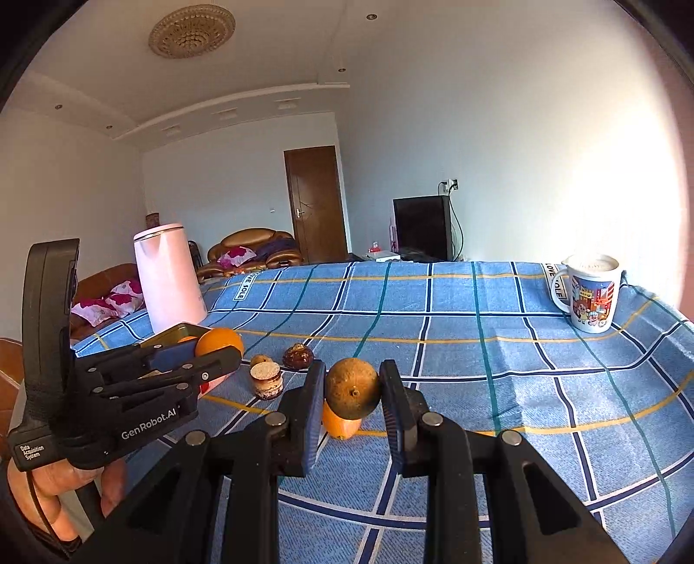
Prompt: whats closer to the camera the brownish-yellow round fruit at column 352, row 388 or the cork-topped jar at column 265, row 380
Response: The brownish-yellow round fruit

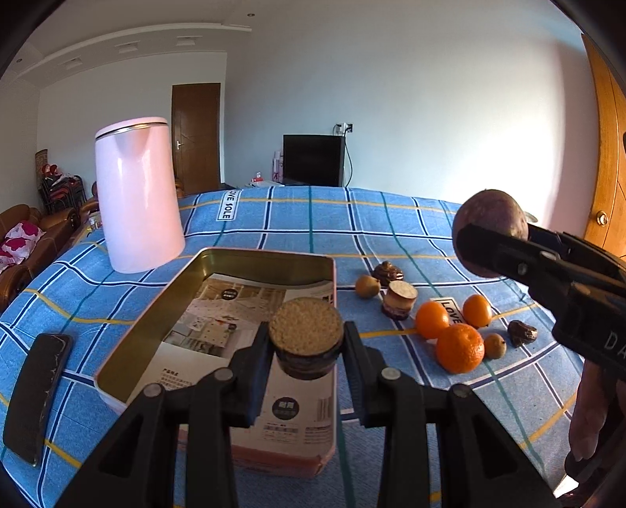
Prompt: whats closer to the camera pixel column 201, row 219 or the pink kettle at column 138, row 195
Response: The pink kettle at column 138, row 195

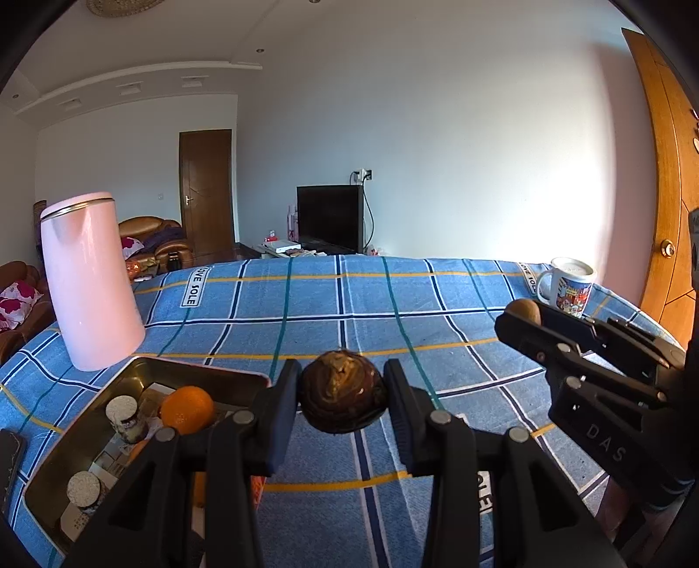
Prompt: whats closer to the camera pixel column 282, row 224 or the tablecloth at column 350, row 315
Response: The tablecloth at column 350, row 315

